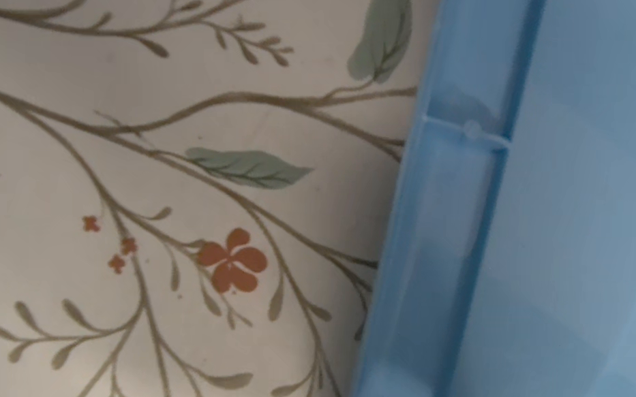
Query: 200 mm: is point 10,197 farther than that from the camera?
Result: no
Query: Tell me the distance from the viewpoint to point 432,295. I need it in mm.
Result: 108 mm
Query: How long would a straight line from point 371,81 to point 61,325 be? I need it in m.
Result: 0.096 m
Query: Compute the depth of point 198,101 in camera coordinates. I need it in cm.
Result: 12.3 cm
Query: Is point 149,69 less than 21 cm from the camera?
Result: yes
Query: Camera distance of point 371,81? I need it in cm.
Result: 11.8 cm
